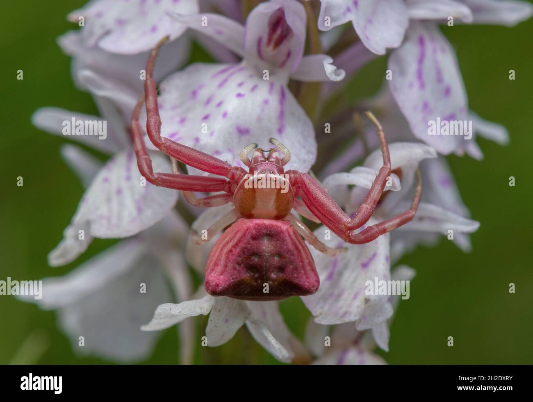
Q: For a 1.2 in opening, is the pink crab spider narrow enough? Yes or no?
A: Yes.
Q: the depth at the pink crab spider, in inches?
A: 3
